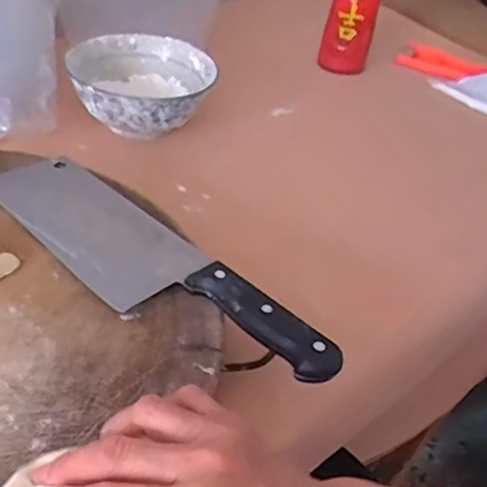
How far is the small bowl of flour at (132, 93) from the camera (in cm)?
62.6
